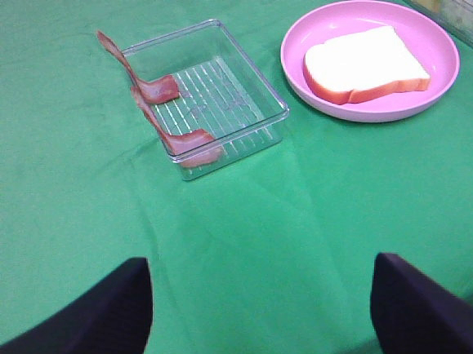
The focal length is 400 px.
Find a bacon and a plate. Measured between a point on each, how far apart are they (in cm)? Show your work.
Bacon: at (162, 90), depth: about 50.5 cm
Plate: at (427, 41), depth: about 51.8 cm
Difference across the image: about 34.2 cm
Depth difference = 51.8 - 50.5 = 1.3 cm
Distance = sqrt(difference across the image^2 + depth difference^2) = sqrt(34.2^2 + 1.3^2) = 34.2 cm
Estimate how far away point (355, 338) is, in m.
0.335
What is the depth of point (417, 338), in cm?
9.3
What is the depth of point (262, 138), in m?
0.432
